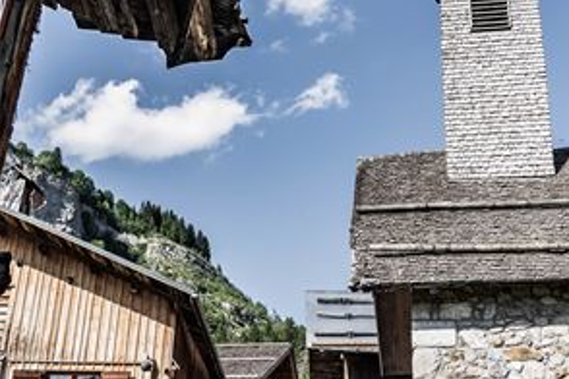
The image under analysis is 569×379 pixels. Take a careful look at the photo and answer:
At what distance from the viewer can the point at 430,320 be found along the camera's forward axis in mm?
9625

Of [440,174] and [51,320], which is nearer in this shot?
[440,174]

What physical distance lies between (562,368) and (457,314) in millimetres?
1416

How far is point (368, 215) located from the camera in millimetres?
11457

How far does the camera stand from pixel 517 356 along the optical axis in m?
9.30

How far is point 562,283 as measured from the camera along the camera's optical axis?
9311mm

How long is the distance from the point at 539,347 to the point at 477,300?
938mm

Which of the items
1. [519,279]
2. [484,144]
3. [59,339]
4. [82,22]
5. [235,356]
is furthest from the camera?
[235,356]

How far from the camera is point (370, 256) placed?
10.2 metres

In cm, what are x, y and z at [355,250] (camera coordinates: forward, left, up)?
(1045, -100, -84)

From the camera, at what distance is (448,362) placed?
9413 millimetres

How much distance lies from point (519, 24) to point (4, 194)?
152 ft

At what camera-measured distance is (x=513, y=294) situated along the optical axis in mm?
9518

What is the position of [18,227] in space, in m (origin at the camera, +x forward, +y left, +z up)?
(15.74, 5.33, -0.73)

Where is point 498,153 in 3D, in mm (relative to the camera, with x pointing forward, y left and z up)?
(12689, -3731, 620)

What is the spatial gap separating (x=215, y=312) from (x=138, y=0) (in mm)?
73815

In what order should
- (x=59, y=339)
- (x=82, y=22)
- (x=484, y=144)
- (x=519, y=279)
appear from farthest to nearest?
(x=59, y=339), (x=484, y=144), (x=519, y=279), (x=82, y=22)

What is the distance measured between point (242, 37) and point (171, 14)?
0.40 m

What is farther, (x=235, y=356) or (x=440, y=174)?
(x=235, y=356)

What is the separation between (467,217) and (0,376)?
9504 mm

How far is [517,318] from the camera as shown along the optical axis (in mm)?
9452

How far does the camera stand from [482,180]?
12483 millimetres

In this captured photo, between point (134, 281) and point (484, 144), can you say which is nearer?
point (484, 144)
